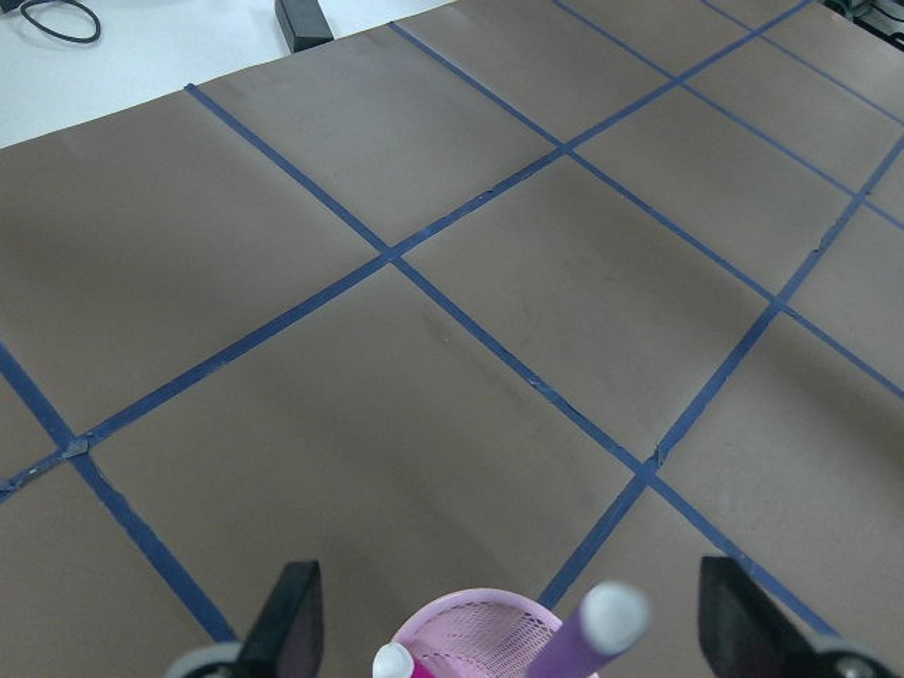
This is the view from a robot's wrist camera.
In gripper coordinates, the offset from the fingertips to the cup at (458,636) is 1.2 centimeters to the left, 7.8 centimeters down and 10.5 centimeters forward.
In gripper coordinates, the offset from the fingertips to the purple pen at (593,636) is 2.7 centimeters to the right, 2.9 centimeters down and 2.3 centimeters forward.
